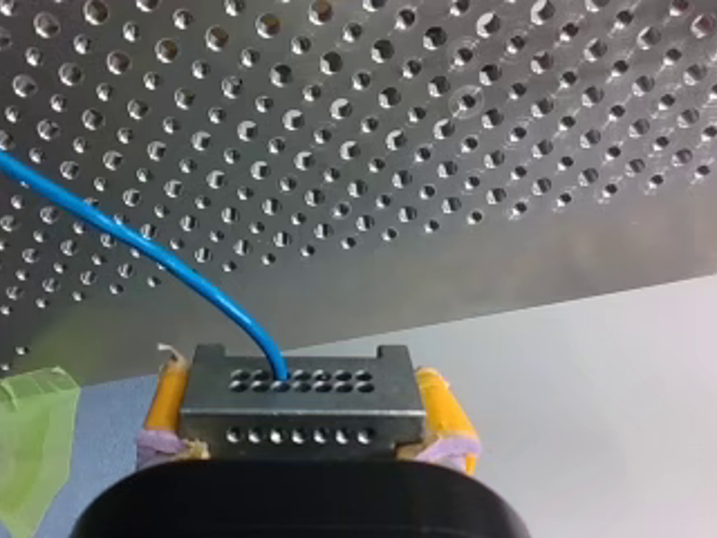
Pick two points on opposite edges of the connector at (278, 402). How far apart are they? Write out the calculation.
True span ≈ 4.1 cm
Edge pixels: (182, 402), (422, 402)
Span in pixels = 422 - 182 = 240 px
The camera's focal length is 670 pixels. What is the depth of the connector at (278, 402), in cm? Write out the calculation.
Distance from the camera = focal length × true span / span in pixels = 670 × 4.1 / 240 = 11.4 cm
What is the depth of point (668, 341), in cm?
48.8
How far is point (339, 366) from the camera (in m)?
0.124
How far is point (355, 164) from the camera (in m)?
0.296
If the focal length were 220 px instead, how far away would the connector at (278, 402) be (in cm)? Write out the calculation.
Distance from the camera = focal length × true span / span in pixels = 220 × 4.1 / 240 = 3.8 cm
